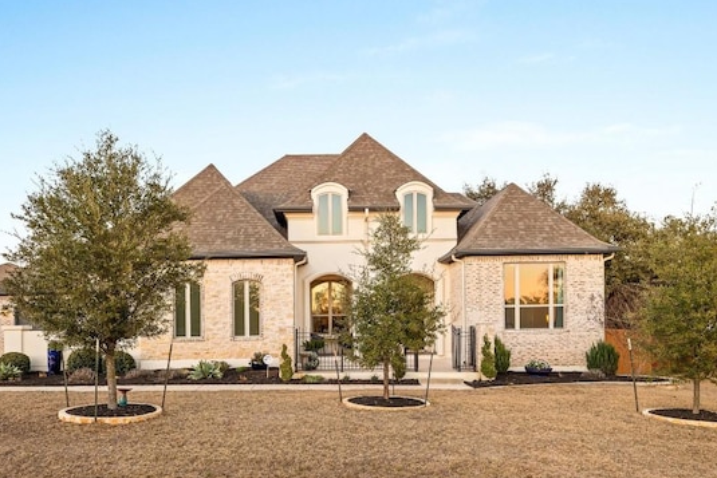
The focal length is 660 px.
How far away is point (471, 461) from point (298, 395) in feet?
22.5

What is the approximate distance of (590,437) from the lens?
35.9 feet

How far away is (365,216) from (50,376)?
10.9m

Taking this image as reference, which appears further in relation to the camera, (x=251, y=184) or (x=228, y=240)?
(x=251, y=184)

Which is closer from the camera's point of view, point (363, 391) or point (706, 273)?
point (706, 273)

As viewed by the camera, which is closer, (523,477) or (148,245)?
(523,477)

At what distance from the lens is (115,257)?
12063mm

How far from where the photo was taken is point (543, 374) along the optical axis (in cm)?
1924

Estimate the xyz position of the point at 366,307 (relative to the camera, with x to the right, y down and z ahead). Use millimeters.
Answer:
(170, 1475, 14351)

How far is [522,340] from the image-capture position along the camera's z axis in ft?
66.1

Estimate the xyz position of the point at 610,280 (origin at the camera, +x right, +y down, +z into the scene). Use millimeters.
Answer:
(12128, 2001, 32438)

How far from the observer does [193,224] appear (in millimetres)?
21036

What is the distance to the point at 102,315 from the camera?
1212cm

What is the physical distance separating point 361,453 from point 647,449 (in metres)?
4.36

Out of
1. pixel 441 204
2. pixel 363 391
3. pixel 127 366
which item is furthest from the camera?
pixel 441 204

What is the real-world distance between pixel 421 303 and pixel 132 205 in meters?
6.30

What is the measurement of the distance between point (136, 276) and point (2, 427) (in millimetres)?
3476

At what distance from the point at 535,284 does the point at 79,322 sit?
1335cm

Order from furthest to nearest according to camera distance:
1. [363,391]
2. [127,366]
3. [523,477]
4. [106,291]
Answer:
[127,366] > [363,391] > [106,291] > [523,477]

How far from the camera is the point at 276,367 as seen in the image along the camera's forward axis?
64.8 feet

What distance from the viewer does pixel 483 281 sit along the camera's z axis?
795 inches

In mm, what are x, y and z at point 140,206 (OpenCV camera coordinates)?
(-4278, -629, 12860)

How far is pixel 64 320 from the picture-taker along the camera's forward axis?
12323mm
